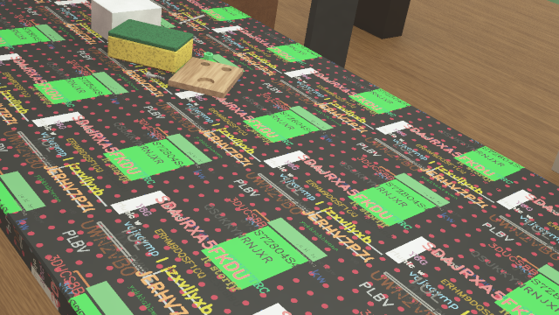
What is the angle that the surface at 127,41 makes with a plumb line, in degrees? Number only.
3
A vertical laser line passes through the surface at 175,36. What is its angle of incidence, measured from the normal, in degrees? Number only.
0
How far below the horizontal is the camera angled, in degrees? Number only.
29
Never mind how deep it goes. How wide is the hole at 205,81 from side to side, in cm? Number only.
2
